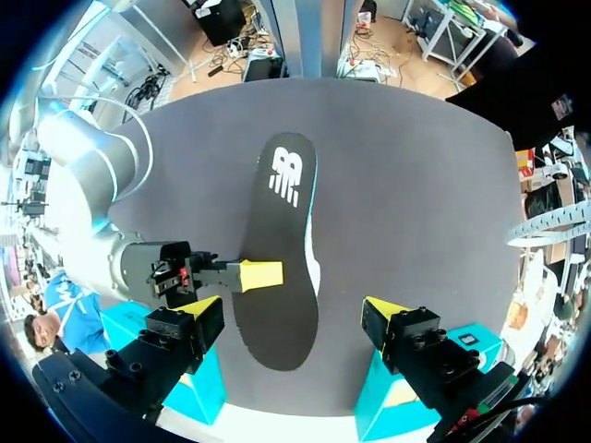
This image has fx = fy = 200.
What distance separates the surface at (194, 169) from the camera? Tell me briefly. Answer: 0.418 m or so.
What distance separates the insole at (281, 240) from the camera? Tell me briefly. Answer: 0.183 m or so.
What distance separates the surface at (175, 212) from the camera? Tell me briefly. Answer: 0.425 m or so.
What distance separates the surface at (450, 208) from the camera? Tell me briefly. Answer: 0.354 m or so.
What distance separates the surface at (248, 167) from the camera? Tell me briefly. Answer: 0.403 m or so.
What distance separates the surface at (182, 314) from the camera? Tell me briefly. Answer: 0.073 m or so.
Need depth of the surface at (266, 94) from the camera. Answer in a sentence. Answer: The camera is 0.397 m from the surface at (266, 94).
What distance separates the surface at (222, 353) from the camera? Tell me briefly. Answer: Somewhere near 0.419 m.
